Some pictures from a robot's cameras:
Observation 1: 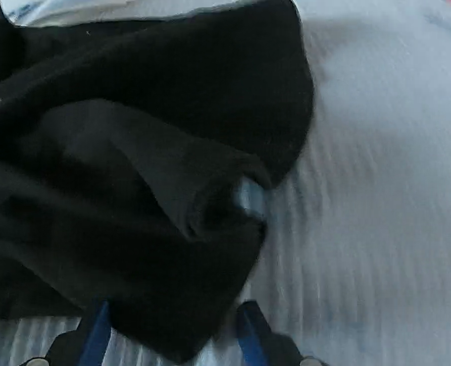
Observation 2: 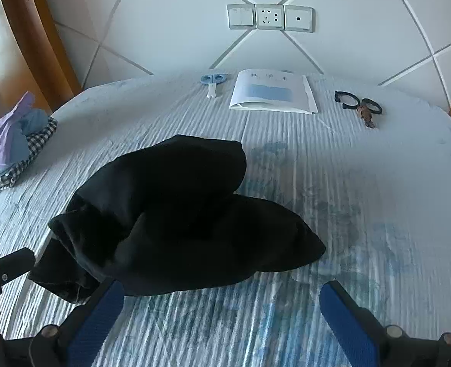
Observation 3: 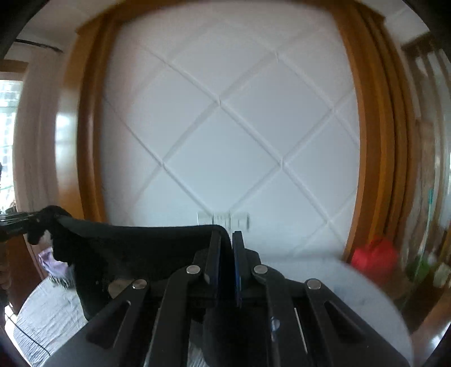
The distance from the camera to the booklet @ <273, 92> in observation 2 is 474 mm.
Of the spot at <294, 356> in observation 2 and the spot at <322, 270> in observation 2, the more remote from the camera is the spot at <322, 270> in observation 2.
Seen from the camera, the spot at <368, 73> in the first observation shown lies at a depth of 220 mm.
